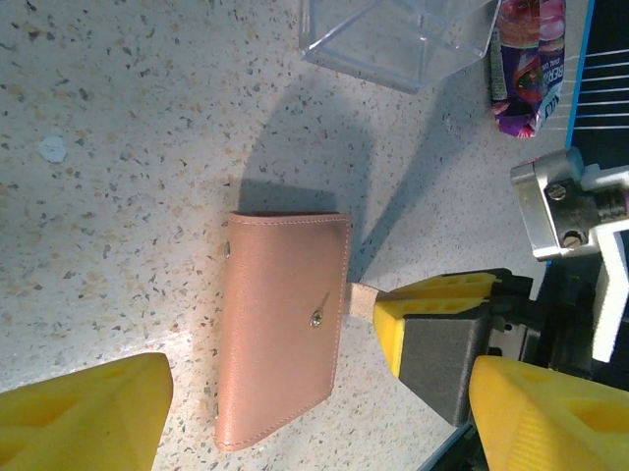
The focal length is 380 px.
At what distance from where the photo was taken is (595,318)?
15.0cm

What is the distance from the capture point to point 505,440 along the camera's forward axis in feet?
0.25

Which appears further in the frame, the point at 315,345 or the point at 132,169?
the point at 315,345

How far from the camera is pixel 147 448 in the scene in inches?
3.25

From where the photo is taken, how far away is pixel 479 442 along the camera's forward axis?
43.7cm

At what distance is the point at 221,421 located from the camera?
0.16 meters

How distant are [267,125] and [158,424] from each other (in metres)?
0.13

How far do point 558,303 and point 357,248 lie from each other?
110 mm

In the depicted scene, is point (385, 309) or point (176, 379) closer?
point (176, 379)

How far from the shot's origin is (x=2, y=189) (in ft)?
0.36

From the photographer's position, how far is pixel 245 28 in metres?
0.16

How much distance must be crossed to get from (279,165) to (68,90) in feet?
0.29

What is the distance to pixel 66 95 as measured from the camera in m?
0.12

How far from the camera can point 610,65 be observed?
0.57 m

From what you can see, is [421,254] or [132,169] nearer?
[132,169]

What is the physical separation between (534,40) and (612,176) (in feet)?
0.78

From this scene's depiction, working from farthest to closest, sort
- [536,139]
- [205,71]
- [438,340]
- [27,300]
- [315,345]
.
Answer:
1. [536,139]
2. [315,345]
3. [438,340]
4. [205,71]
5. [27,300]

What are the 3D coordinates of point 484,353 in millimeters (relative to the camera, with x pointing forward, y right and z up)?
(165, 74, -52)

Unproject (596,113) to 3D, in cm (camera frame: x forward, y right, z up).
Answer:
(59.1, 44.0, 19.0)

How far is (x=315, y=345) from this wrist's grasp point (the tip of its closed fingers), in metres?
0.10

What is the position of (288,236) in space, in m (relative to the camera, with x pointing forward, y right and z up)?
(0.168, -0.011, -0.001)

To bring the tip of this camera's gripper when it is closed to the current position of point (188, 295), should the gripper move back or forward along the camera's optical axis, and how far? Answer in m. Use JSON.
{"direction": "forward", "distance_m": 0.066}

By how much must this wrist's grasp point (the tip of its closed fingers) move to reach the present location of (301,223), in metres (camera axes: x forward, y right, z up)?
(0.080, -0.007, 0.040)

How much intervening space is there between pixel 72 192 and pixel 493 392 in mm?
133

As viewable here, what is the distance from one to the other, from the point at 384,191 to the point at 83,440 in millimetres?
213

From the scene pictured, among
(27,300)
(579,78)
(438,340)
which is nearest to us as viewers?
(27,300)

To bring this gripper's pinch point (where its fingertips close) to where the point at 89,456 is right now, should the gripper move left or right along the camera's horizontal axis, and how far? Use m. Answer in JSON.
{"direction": "left", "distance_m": 0.038}
